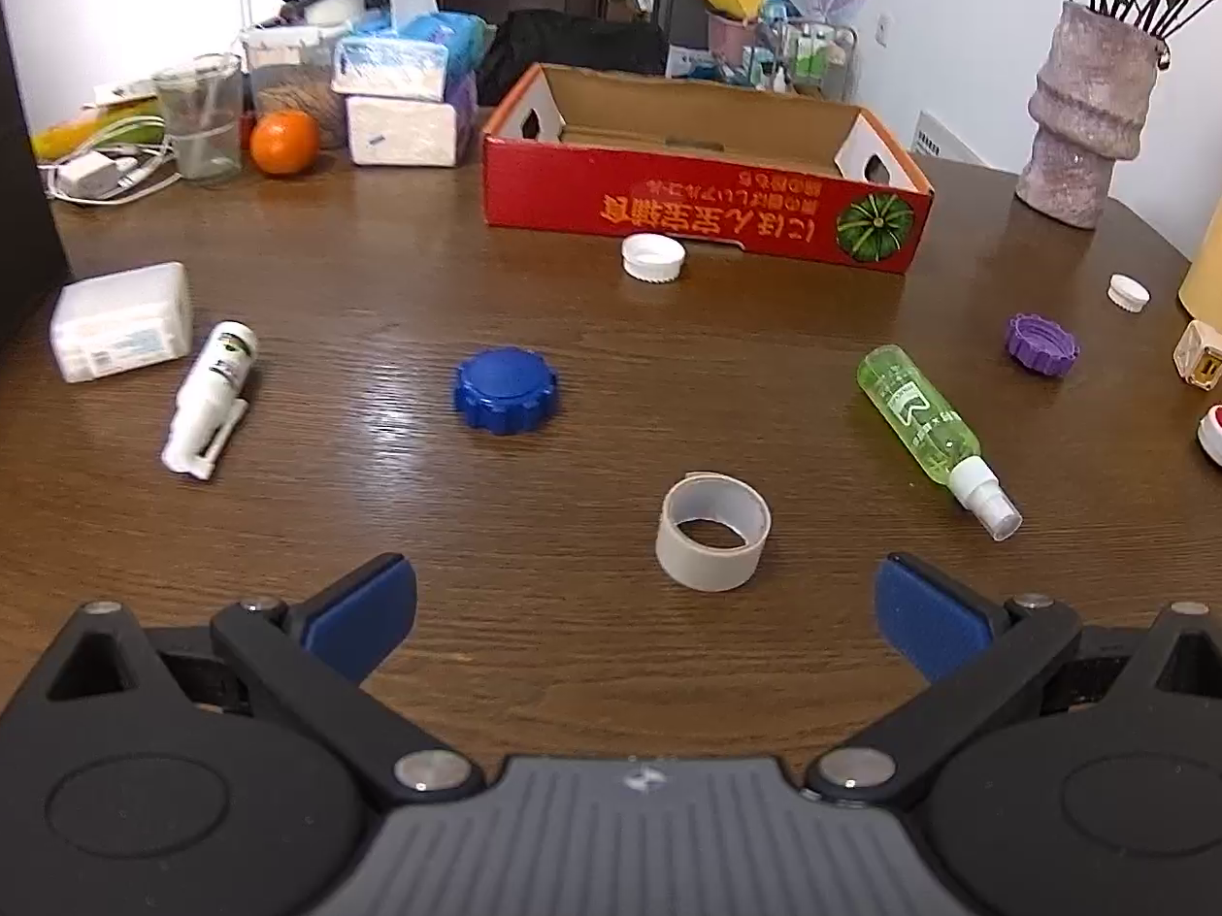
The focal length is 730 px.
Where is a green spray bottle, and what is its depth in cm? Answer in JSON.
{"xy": [923, 418], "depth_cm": 35.4}
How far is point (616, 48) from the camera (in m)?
1.737
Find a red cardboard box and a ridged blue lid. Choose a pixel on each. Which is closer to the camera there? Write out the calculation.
Red cardboard box: at (583, 151), depth ~ 47.9 cm
Ridged blue lid: at (508, 387), depth ~ 35.1 cm
Comparison: 35.1 < 47.9
Answer: ridged blue lid
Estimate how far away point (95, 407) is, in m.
0.324
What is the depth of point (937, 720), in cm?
6.7
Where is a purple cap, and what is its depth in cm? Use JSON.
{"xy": [1037, 340], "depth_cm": 45.2}
